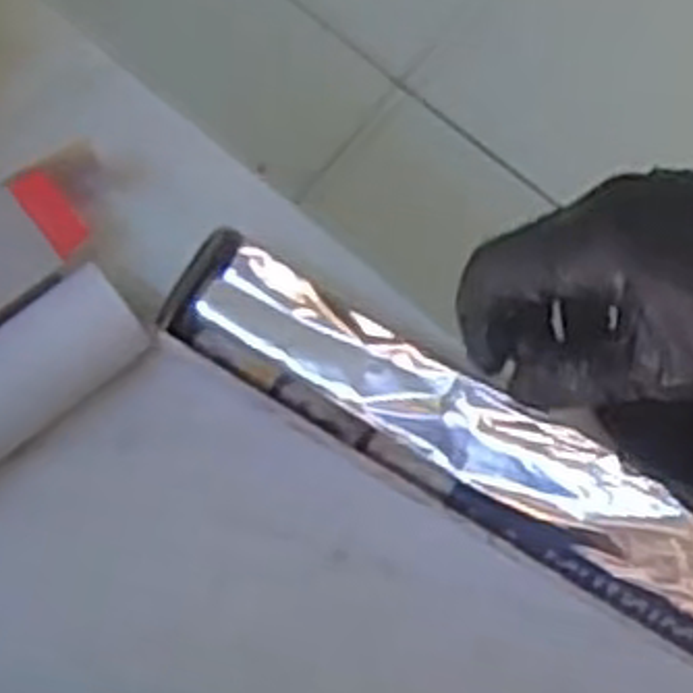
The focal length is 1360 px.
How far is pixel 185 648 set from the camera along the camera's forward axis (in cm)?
52.0

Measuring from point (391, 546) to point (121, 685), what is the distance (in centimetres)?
11.8

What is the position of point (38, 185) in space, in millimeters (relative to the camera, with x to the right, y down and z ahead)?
(-119, -62, 524)

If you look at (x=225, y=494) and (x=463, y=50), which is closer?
(x=225, y=494)

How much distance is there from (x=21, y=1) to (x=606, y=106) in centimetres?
96.3

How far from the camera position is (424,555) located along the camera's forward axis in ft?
1.779

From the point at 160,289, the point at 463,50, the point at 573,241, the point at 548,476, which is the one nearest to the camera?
the point at 573,241

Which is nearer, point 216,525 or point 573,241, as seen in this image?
point 573,241

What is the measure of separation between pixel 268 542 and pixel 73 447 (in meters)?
0.086

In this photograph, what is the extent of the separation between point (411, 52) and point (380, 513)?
0.954 meters

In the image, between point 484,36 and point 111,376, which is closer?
point 111,376

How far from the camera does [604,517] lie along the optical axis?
1.647ft

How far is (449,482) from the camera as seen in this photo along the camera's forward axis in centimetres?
51.0

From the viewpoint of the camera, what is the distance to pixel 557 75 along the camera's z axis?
1.440m

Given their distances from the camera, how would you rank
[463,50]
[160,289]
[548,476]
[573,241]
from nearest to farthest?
[573,241] → [548,476] → [160,289] → [463,50]

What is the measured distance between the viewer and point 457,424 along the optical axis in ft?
1.657

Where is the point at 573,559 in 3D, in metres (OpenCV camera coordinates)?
(0.084, 0.079, 0.506)

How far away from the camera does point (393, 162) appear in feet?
4.428

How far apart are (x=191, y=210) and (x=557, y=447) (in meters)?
0.180

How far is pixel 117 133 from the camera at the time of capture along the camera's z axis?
0.563 m

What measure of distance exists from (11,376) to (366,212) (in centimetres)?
84.2

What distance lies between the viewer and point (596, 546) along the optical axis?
50.5 centimetres

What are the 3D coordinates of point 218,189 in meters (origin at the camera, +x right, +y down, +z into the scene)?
(-0.053, -0.065, 0.565)
